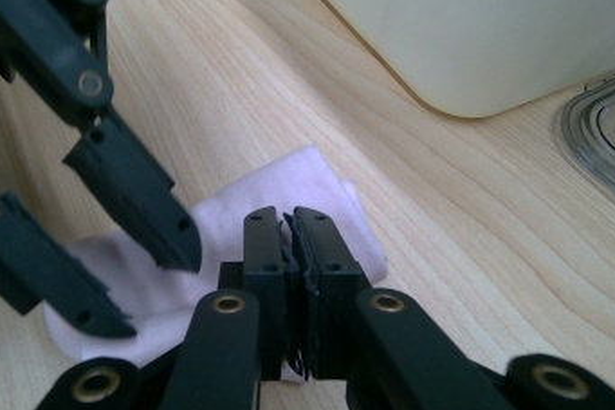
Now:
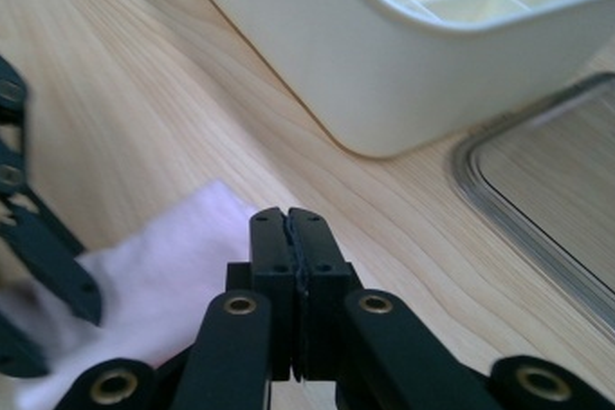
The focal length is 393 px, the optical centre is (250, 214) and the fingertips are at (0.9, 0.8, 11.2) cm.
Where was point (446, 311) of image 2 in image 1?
[561, 301]
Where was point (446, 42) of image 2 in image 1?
out of view
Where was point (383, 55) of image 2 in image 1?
out of view
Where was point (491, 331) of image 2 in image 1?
out of view
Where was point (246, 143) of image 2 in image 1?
[314, 101]
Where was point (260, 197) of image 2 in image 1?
[332, 162]
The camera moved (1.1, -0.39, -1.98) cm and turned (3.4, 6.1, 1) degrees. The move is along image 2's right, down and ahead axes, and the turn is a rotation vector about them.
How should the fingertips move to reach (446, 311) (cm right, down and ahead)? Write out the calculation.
In image 1: (561, 301)
Lens distortion: small
With the camera's turn undone = (561, 301) rotated by (-3.4, -6.1, -1) degrees = (503, 314)
Shift in x = 503 - 446 = 57 px
Pixels from centre = 503 - 250 = 253 px
Depth = (focal length * move right - pixels from centre * move ahead) / shift = (393 * 1.1 - 253 * (-1.98)) / 57 = (432.3 - (-500.94)) / 57 = 933.24 / 57 = 16.4 cm
Right of the camera = (x - centre x) * depth / focal length = (446 - 250) * 16.4 / 393 = 8.2 cm
Down from the camera = (y - centre y) * depth / focal length = (311 - 214) * 16.4 / 393 = 4.0 cm
Offset = (right, down, depth) - fingertips = (8.2, 4.0, 16.4) - (0.9, 0.8, 11.2) = (7.3, 3.2, 5.2) cm
Between the fingers? no
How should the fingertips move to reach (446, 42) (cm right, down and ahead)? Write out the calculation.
In image 1: out of view, so can't triangulate
Estimated depth ≈ 13.9 cm
Right of the camera = (x - centre x) * depth / focal length = (446 - 250) * 13.9 / 393 = 6.9 cm
Down from the camera = (y - centre y) * depth / focal length = (42 - 214) * 13.9 / 393 = -6.1 cm
Offset = (right, down, depth) - fingertips = (6.9, -6.1, 13.9) - (0.9, 0.8, 11.2) = (6.0, -6.9, 2.7) cm
Between the fingers? no
